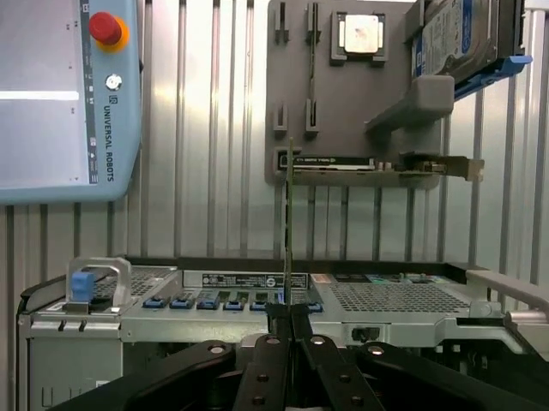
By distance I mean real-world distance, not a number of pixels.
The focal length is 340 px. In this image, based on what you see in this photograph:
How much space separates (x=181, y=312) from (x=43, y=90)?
29.4 centimetres

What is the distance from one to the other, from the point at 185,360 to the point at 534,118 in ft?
1.608

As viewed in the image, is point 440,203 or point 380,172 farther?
point 440,203

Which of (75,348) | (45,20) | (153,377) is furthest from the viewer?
(45,20)

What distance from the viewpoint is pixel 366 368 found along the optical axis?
98 mm

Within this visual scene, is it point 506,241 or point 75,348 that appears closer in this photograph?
point 75,348

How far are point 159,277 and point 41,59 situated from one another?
0.876ft

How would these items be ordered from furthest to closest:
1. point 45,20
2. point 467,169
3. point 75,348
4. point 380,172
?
point 45,20, point 380,172, point 467,169, point 75,348

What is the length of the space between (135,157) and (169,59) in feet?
0.420

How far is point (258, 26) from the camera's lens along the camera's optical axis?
0.395 meters

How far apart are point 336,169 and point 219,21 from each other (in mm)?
235

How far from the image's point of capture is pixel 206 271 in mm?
387

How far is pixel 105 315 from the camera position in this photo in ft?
0.786

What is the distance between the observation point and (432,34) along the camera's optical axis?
33.9cm

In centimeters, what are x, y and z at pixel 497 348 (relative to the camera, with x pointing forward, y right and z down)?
(33.2, 22.2, 13.8)

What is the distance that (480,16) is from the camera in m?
0.265

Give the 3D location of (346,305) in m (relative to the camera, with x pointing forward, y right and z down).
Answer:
(0.279, 0.061, 0.079)

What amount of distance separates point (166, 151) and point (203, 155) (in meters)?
0.044

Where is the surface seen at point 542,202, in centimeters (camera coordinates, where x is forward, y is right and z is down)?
(41.1, 33.1, -0.9)

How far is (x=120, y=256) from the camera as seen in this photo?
0.392m

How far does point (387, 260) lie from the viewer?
40.8 centimetres

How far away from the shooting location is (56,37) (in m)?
0.357

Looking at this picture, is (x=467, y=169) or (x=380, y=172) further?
(x=380, y=172)
